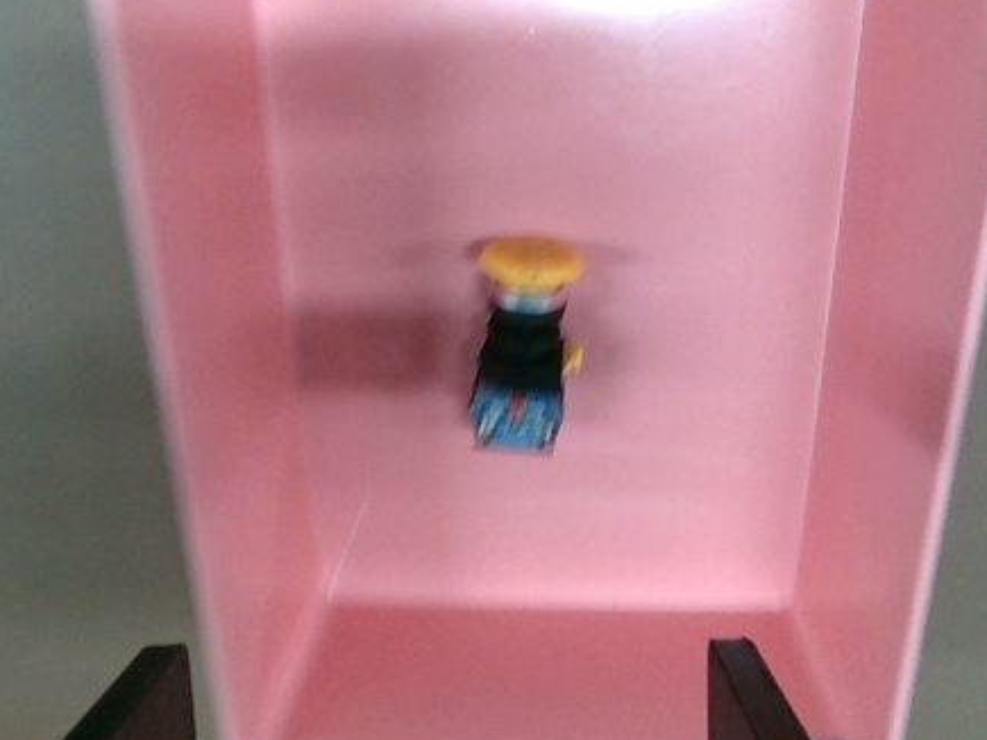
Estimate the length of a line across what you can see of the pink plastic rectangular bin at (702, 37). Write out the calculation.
Physical size ~ 24.1 cm
Edges: (144, 298), (983, 298)
Size in pixels = 983 - 144 = 839 px
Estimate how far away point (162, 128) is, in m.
0.267
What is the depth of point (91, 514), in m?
0.407
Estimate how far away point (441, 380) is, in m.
0.371
